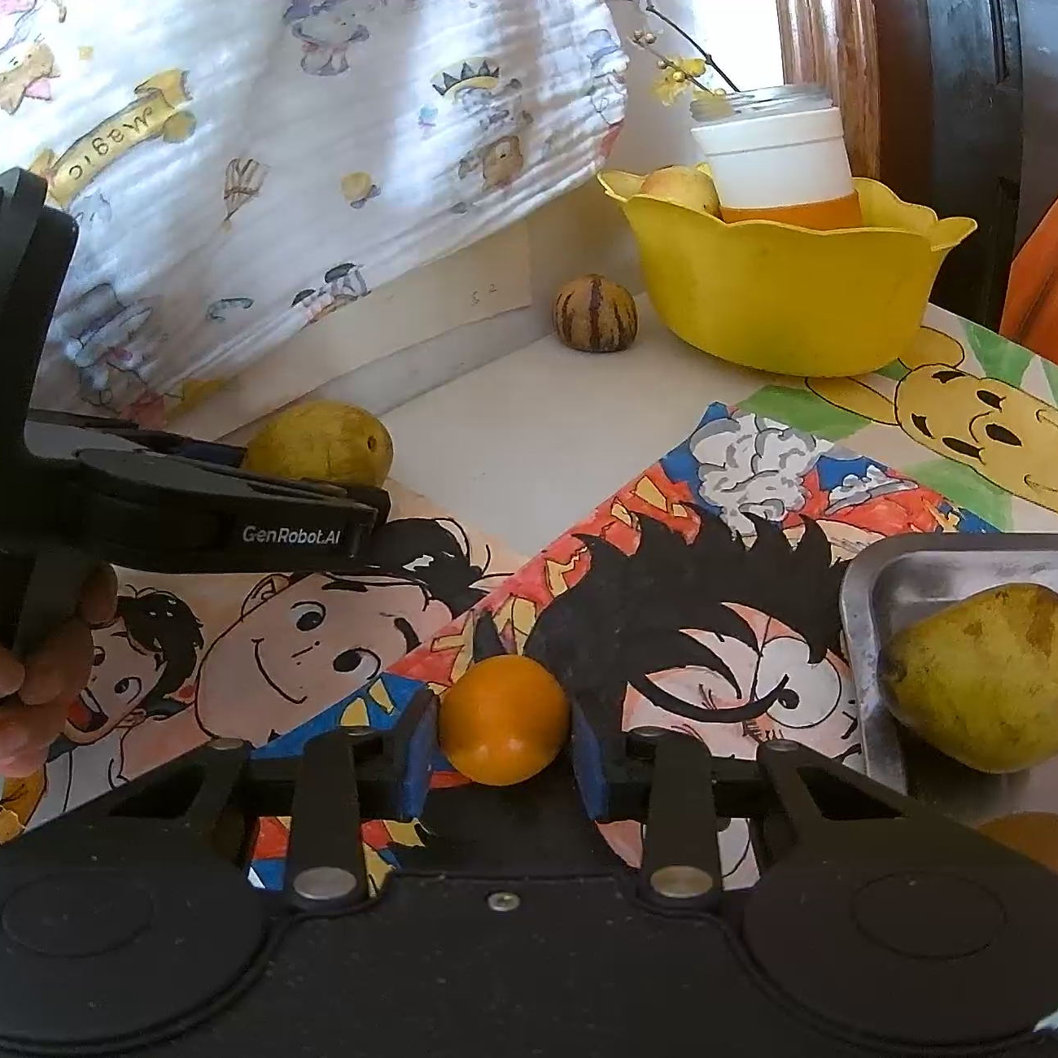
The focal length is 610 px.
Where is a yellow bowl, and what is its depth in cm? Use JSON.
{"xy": [784, 299], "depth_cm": 24.7}
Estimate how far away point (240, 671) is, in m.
0.202
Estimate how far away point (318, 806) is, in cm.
7.1
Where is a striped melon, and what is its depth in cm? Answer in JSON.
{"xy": [594, 310], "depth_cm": 32.8}
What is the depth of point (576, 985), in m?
0.043
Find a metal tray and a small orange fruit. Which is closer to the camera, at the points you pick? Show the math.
Metal tray: pixel (902, 578), depth: about 18.0 cm
Small orange fruit: pixel (504, 718), depth: about 13.6 cm
Compare the depths: 13.6 < 18.0
Answer: small orange fruit
